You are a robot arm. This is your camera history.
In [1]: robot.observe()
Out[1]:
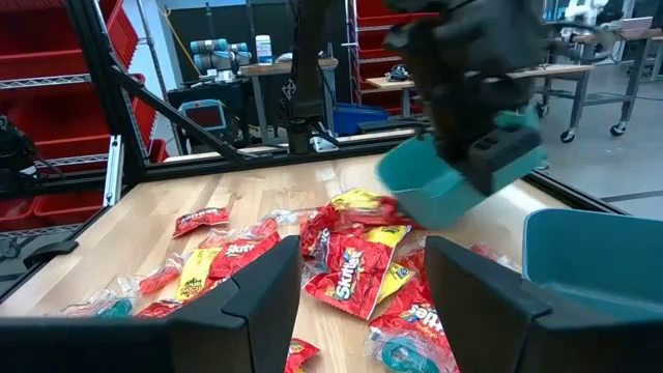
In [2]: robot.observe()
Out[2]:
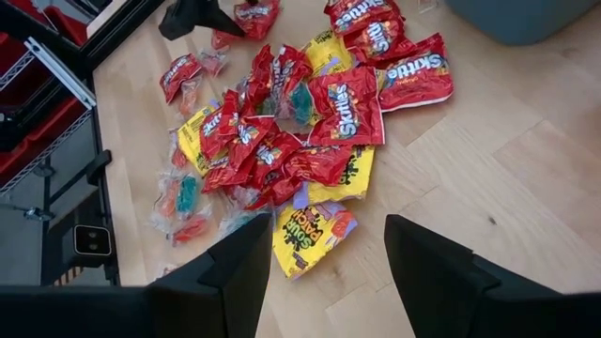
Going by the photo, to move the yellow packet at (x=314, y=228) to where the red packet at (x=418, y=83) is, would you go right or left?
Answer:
right
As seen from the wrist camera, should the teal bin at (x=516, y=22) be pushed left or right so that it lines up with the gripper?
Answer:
left
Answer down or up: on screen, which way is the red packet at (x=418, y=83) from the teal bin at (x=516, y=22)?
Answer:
down
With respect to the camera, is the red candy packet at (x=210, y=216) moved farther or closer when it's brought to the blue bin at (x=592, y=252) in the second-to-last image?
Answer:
closer
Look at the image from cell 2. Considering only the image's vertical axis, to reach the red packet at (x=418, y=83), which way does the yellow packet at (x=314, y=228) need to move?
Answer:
up
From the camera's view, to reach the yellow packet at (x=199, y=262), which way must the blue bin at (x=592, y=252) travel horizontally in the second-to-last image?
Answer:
left
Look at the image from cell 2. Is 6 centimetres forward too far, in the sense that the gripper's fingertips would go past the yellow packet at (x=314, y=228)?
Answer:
no
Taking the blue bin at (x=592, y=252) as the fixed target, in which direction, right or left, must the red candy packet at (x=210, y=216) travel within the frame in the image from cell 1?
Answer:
right
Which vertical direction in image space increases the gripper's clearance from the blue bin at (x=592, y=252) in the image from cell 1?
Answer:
up
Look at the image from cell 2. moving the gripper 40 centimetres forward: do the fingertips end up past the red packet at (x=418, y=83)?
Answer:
yes
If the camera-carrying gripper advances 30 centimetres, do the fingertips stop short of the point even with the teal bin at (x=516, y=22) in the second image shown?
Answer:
no
